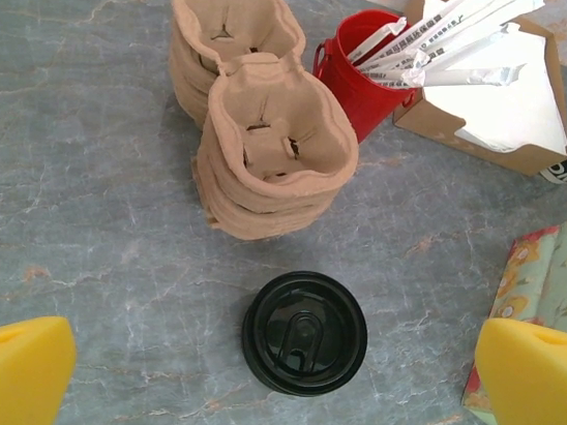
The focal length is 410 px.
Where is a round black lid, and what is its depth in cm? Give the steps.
Position in the image: (305, 324)
Edge pixels: (242, 333), (366, 333)
Apparent size = 366 - 242 = 124 px
Physical size ≈ 9.6 cm
Depth = focal length * physical size / apparent size = 410 * 9.6 / 124 = 31.7 cm
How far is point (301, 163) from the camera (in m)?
0.333
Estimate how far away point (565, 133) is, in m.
0.495
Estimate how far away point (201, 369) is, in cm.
33.7
